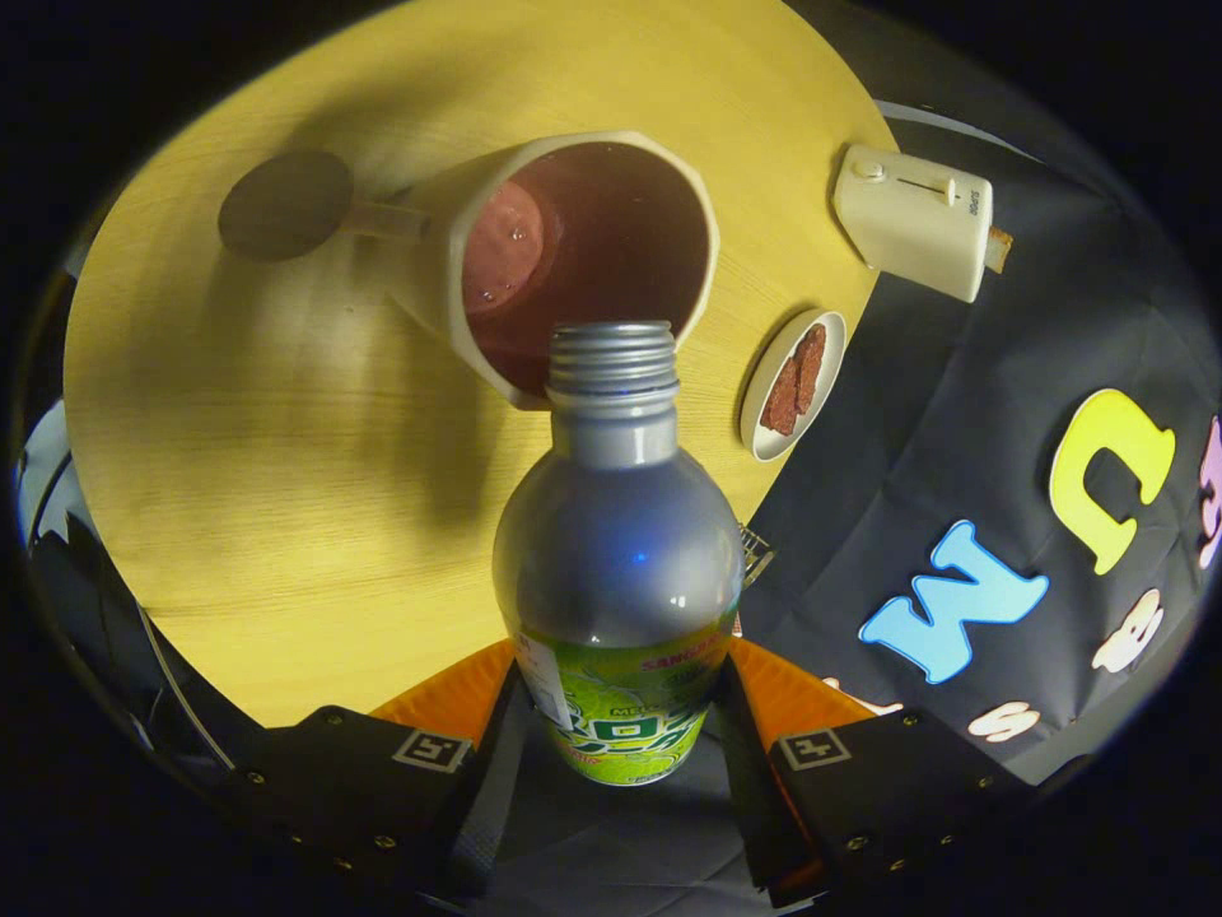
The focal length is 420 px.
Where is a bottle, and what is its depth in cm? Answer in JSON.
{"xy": [615, 539], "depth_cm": 8.0}
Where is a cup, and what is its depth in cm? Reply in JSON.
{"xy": [570, 237], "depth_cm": 14.2}
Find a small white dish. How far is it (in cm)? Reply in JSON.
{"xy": [768, 443], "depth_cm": 45.0}
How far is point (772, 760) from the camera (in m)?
0.07
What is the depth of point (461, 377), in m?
0.19
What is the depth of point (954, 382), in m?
0.52
